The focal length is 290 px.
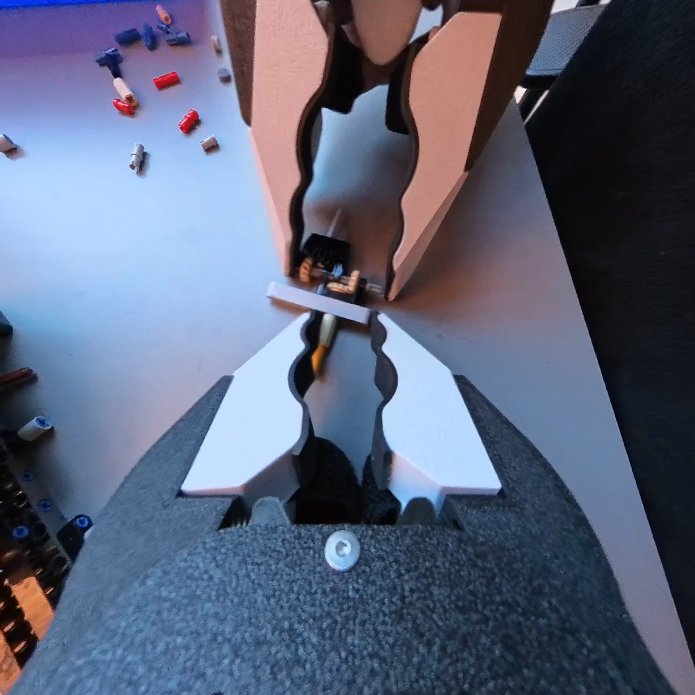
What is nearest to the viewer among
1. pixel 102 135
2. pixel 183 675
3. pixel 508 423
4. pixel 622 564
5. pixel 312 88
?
pixel 183 675

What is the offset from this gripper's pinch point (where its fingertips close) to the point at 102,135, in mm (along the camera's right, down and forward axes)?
(-150, -116, 26)

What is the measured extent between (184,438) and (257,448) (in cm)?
1.9

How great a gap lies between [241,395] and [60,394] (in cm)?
12.0

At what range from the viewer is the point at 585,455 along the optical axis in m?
0.14

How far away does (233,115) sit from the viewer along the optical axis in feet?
0.61

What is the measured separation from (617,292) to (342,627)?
18.2 centimetres

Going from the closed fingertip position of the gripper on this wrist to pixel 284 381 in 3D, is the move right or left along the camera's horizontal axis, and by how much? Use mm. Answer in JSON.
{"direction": "left", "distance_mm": 20}

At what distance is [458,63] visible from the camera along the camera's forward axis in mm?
94

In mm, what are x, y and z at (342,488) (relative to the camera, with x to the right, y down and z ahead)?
(-2, 63, 130)

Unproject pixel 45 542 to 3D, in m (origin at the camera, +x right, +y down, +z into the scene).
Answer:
(-0.121, 0.078, 0.116)

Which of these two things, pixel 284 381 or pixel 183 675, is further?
pixel 284 381

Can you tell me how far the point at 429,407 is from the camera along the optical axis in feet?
0.27

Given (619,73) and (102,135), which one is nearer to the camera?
(619,73)

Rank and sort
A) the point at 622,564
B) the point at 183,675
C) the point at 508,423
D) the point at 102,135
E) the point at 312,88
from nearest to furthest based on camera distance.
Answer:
the point at 183,675, the point at 508,423, the point at 312,88, the point at 622,564, the point at 102,135

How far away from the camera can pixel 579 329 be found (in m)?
0.15

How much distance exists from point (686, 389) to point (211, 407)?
0.603ft

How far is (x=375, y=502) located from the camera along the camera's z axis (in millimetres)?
131

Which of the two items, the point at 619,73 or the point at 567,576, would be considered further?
the point at 619,73

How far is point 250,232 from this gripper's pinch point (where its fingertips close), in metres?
0.08

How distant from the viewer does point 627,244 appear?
13.9 centimetres

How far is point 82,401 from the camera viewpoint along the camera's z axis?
0.14m

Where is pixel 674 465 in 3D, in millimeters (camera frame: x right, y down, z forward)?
(142, 51, 126)

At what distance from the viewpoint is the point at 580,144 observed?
159 millimetres

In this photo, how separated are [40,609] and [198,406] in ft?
0.34

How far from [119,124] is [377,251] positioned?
18.0cm

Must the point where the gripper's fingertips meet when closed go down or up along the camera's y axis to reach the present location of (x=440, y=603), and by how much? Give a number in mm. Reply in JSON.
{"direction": "down", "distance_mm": 53}
